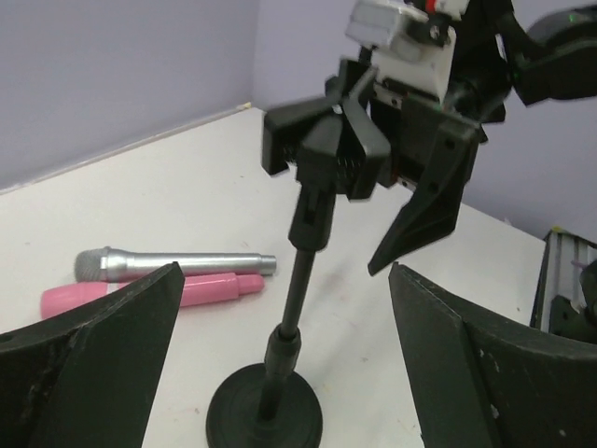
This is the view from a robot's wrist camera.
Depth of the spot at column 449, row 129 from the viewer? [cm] About 23.3 cm.
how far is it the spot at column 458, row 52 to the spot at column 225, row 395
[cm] About 36.5 cm.
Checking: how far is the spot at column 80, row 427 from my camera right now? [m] About 0.082 m.
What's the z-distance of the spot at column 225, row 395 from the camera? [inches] About 13.7 in.
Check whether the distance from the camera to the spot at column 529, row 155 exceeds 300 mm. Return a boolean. True
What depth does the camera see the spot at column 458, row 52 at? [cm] About 28.8 cm.
